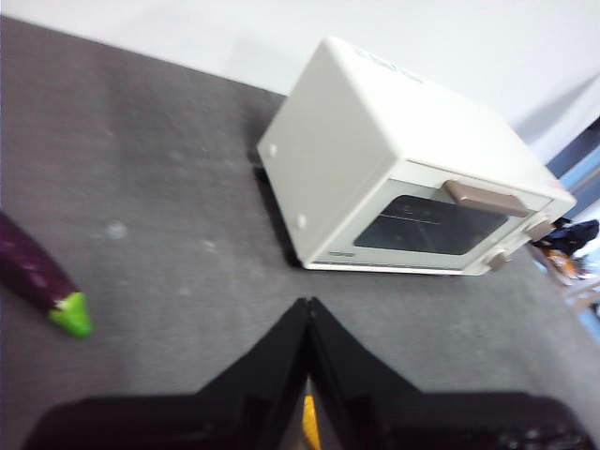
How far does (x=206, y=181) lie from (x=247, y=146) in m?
0.122

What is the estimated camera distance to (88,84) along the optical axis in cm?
53.0

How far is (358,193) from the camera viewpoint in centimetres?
41.0

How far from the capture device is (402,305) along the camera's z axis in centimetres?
56.5

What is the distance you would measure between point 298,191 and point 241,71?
34.4 cm

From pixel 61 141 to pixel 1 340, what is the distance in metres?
0.230

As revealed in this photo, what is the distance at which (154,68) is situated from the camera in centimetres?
63.0

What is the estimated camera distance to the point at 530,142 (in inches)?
53.85

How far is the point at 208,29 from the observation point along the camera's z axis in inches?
25.44

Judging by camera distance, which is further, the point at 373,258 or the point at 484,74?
the point at 484,74

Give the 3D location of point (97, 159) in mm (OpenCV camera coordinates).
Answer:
(-223, -70, 456)

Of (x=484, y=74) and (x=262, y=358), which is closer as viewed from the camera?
(x=262, y=358)

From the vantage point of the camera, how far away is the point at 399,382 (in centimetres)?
8.2

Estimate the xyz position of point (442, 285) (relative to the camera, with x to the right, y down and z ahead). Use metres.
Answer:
(0.208, 0.091, 0.652)

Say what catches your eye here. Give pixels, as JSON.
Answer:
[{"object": "corn", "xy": [307, 423]}]

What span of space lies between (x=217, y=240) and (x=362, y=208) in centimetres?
16.5

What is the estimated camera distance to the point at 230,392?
3.08 inches
